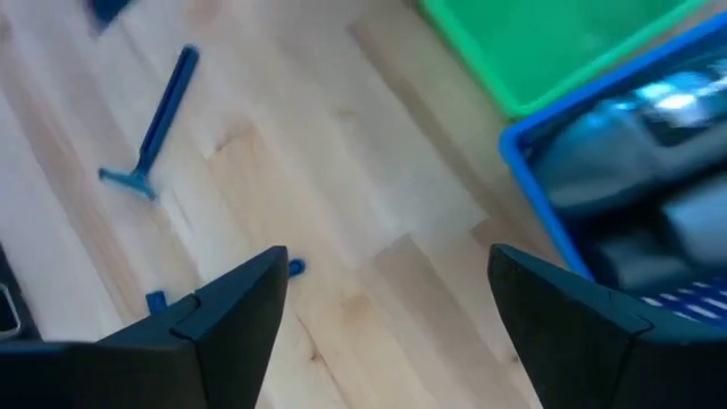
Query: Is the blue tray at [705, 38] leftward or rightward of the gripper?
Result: right
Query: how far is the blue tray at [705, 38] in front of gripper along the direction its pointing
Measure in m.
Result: 0.068
